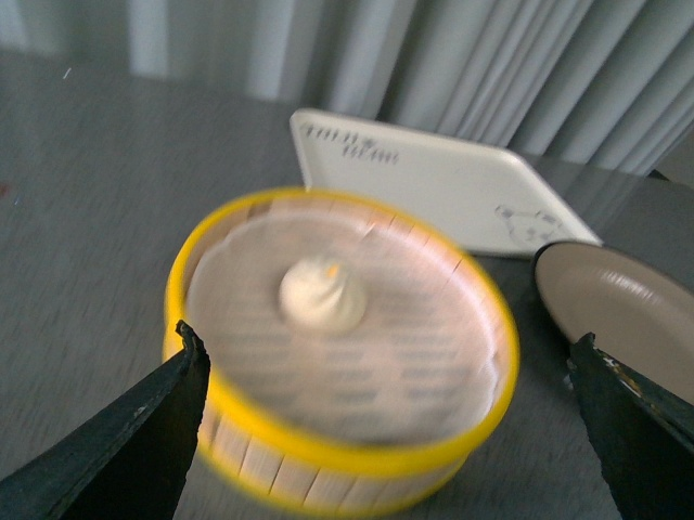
- how far up or down should you move the gripper, in its own frame, to line up on the steamer basket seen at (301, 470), in centimeters?
- Target offset 11.0 cm down.
- Relative to my fingertips, how far to the side is the steamer basket, in centimeters?
- Best guess: 2.9 cm left.
- Given the gripper's current pointing direction, how far ahead of the fingertips is the steamer basket, in centimeters?
- That'd be 4.6 cm.
